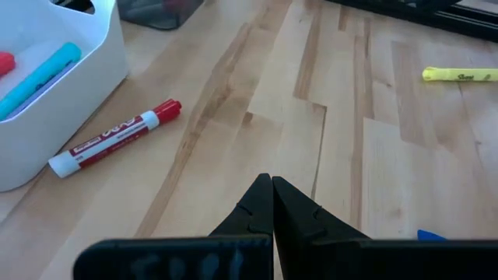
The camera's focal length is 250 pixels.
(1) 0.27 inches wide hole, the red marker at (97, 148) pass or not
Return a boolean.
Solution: false
